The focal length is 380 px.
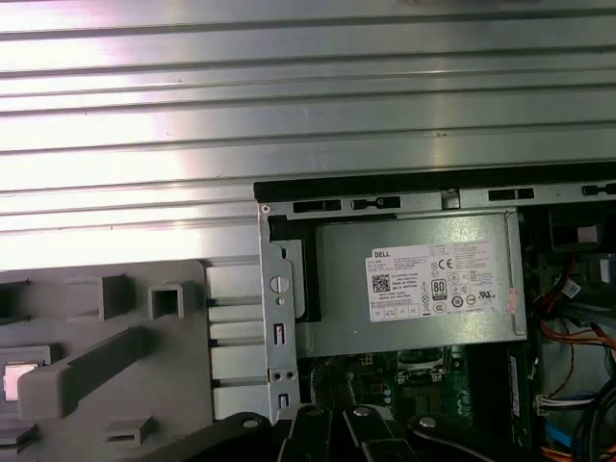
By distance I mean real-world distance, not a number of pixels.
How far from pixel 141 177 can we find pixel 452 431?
14.35 inches

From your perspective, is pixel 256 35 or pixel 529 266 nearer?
pixel 529 266

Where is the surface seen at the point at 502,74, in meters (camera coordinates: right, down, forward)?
(0.203, -0.168, 0.394)

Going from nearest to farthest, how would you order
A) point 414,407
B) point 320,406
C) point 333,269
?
point 320,406, point 333,269, point 414,407

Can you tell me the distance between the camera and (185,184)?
1.251ft

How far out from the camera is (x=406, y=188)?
0.22 m

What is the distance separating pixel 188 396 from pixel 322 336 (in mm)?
217

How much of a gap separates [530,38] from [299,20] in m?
0.24

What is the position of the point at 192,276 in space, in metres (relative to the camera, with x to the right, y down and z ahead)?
(-0.114, 0.040, 0.374)

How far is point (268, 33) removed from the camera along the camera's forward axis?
38.8 cm

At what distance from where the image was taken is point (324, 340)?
221mm

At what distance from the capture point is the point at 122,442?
34.3 centimetres

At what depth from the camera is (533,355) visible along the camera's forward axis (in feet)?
1.17

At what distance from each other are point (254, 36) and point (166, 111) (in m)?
0.12

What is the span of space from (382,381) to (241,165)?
253 millimetres

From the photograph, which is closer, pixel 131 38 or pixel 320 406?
pixel 320 406

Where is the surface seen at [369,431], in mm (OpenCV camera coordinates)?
(16, 51, 99)

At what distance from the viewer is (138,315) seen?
0.37 meters

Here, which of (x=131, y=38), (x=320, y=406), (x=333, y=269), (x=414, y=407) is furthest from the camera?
(x=131, y=38)

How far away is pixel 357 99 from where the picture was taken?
15.31 inches

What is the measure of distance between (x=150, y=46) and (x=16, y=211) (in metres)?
0.21

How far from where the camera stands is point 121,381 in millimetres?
367
